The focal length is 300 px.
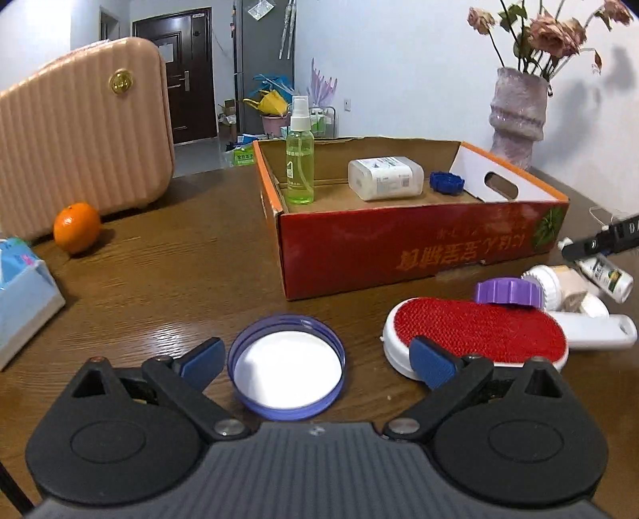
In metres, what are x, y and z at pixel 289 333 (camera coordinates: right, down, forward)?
(-0.019, 0.044, 0.188)

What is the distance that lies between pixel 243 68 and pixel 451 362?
9.933 ft

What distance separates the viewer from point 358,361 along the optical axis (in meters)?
0.18

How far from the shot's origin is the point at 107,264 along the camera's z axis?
0.836 feet

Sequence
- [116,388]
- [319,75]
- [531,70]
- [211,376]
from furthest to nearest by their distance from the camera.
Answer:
[319,75]
[531,70]
[211,376]
[116,388]

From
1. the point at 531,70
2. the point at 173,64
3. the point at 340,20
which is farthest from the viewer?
the point at 173,64

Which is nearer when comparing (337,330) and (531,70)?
(337,330)

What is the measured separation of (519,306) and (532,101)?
21.33 inches

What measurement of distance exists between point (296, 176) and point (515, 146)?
0.51 metres

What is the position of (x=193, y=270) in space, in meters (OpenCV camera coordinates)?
(-0.112, 0.004, 0.250)

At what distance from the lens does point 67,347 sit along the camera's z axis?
168mm

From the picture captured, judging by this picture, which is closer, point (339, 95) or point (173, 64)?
point (339, 95)

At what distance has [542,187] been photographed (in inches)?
11.12

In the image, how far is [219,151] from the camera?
11.118 ft

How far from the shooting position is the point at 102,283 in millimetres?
231

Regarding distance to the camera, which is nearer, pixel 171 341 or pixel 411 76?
pixel 171 341

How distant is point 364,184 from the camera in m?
0.35

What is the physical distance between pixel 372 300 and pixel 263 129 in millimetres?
2860

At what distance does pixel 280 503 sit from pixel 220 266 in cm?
23.7

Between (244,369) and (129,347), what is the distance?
9.2 centimetres

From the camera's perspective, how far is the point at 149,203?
370mm

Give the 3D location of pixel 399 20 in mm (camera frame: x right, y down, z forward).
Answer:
(379, -1146, 1002)

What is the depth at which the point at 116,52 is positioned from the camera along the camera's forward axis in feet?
0.71
